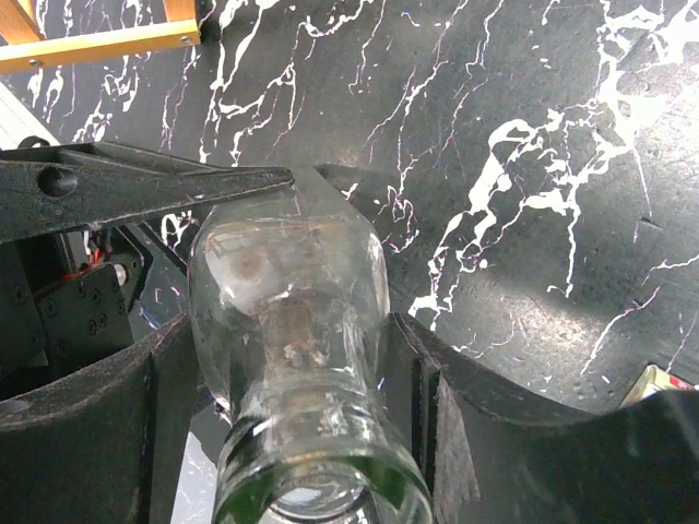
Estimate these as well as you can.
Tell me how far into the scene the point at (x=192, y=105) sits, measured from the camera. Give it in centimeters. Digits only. 35.7
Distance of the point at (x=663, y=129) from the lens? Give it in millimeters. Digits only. 212
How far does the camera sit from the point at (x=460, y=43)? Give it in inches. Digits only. 9.9
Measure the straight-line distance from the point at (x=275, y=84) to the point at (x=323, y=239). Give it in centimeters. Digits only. 21.2
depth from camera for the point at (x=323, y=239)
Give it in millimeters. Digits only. 140
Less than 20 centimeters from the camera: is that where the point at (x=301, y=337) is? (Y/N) Y
